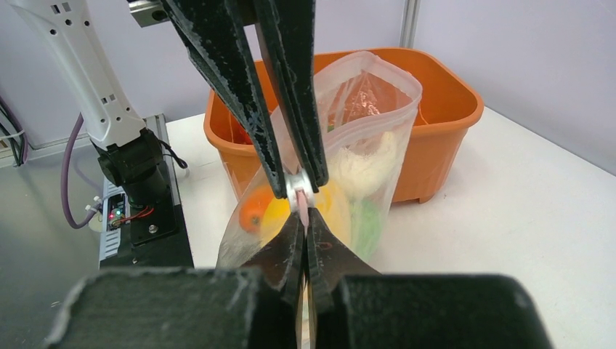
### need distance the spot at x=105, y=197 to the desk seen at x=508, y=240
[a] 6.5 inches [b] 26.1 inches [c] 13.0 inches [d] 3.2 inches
[b]

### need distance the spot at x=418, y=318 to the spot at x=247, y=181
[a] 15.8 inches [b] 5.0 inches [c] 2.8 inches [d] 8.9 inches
[a]

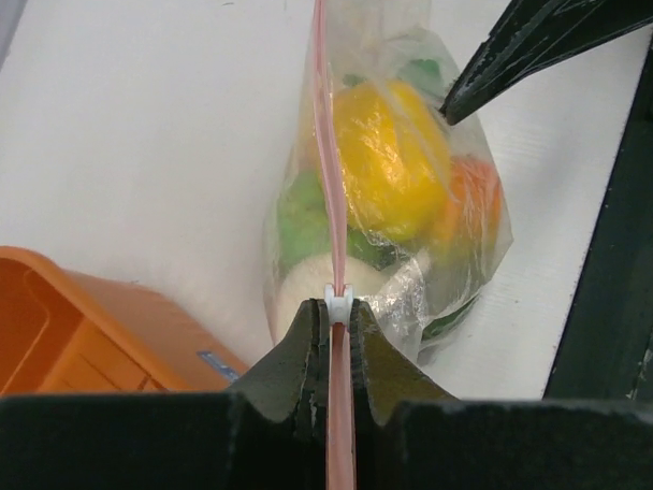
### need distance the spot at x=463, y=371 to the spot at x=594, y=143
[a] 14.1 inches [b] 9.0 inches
[b]

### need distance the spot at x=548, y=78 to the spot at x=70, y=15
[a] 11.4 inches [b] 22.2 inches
[b]

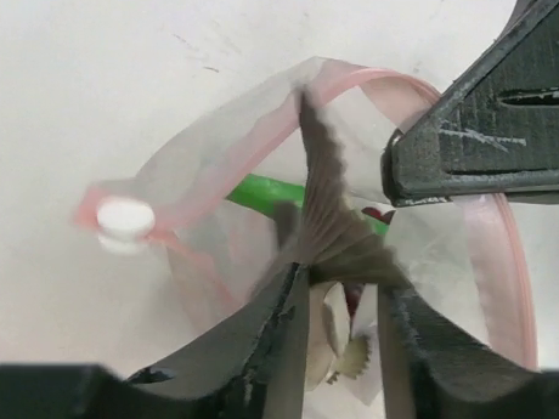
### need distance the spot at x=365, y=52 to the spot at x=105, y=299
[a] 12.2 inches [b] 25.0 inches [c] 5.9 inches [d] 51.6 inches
[a]

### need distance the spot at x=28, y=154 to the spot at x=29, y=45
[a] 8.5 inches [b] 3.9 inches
[b]

